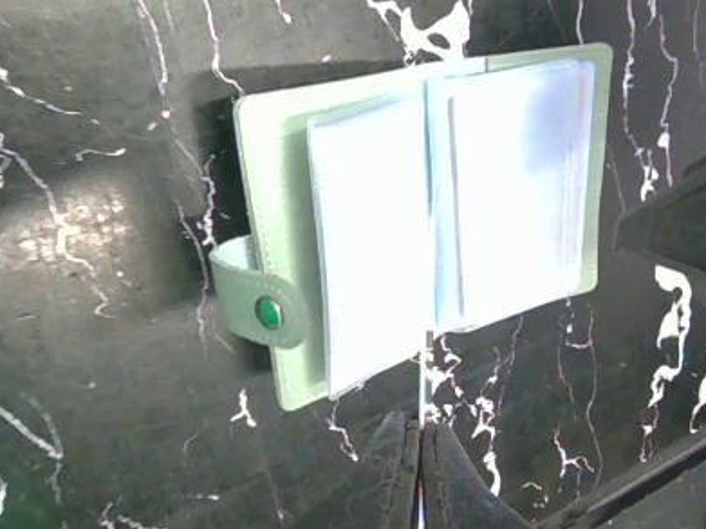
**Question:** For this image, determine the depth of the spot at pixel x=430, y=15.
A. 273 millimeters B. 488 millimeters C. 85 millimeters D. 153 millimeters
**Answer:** A

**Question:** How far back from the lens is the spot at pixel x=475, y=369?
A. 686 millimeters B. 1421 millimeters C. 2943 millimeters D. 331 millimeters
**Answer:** D

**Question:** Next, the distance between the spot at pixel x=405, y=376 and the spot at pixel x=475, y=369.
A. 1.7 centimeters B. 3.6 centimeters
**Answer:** B

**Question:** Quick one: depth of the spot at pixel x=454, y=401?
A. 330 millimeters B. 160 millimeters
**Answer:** A

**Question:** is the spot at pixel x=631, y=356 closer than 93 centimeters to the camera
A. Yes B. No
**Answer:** A

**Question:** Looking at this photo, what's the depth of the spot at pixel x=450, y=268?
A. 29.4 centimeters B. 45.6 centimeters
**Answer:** A

